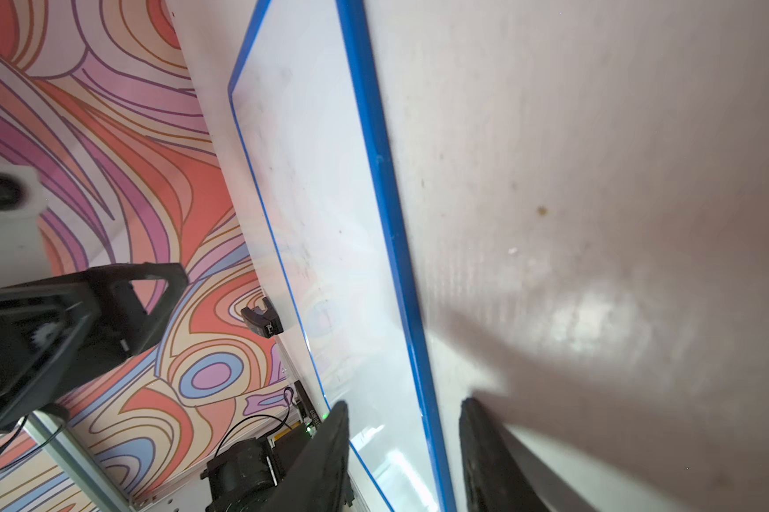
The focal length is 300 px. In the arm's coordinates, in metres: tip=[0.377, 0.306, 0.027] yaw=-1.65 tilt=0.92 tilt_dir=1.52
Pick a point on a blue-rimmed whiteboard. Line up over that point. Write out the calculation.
Blue-rimmed whiteboard: at (304, 90)
Where the gripper would land: (457, 382)
Gap right in the image ≈ -0.079 m
Gap up in the image ≈ 0.085 m
Image right, in the arm's axes = (cos(yaw), sin(yaw)) = (cos(-1.65), sin(-1.65)) = (-0.079, -0.997)
Image up, in the arm's axes = (-sin(yaw), cos(yaw)) = (0.997, -0.079)
Move = gap right × image right + gap up × image up = -0.079 × (-0.079, -0.997) + 0.085 × (0.997, -0.079) = (0.091, 0.072) m
Target = tip + move = (0.377, 0.306) + (0.091, 0.072) = (0.468, 0.378) m
Length of the move = √(0.091² + 0.072²) = 0.116 m
Lined up before moving (within 0.02 m)? 0.116 ≥ 0.02, so no
